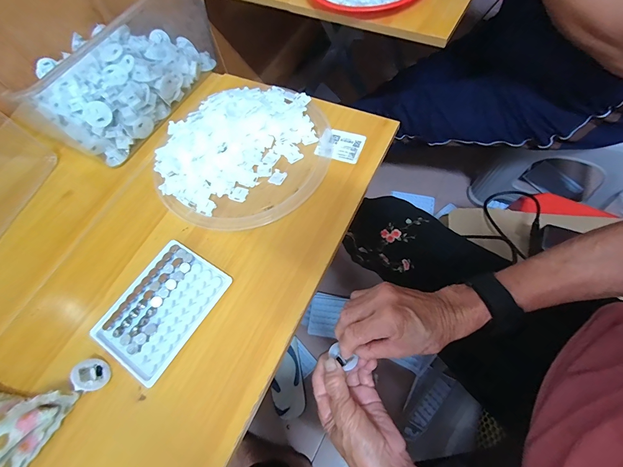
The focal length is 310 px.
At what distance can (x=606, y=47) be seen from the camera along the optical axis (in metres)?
0.399

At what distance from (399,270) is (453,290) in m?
0.136

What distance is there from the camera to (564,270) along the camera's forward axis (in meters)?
0.285

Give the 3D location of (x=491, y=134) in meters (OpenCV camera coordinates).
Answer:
(0.350, -0.192, 0.602)

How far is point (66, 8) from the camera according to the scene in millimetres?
506

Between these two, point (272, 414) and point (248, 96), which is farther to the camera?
point (272, 414)

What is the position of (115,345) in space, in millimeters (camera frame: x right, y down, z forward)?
(-202, 116, 321)

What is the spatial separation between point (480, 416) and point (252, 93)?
1.752ft

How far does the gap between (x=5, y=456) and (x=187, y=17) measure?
614mm

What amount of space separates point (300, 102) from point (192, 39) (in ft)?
0.831

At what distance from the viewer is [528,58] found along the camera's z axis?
1.726ft

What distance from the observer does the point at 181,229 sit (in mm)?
383

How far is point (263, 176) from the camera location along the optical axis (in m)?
0.401

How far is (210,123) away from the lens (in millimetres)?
406

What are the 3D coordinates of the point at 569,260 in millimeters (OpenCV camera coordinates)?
(238, 25, 287)

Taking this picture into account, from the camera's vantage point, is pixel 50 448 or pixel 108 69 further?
pixel 108 69

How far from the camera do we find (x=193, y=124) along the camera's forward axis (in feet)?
1.353

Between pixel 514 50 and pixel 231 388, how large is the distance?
0.699 m

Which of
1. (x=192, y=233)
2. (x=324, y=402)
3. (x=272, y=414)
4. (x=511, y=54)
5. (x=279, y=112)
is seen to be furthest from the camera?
(x=272, y=414)

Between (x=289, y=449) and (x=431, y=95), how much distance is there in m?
0.808

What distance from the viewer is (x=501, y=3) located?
2.122 ft

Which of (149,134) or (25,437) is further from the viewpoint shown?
(149,134)

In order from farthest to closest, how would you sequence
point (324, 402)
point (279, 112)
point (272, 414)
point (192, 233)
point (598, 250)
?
point (272, 414) → point (279, 112) → point (192, 233) → point (324, 402) → point (598, 250)
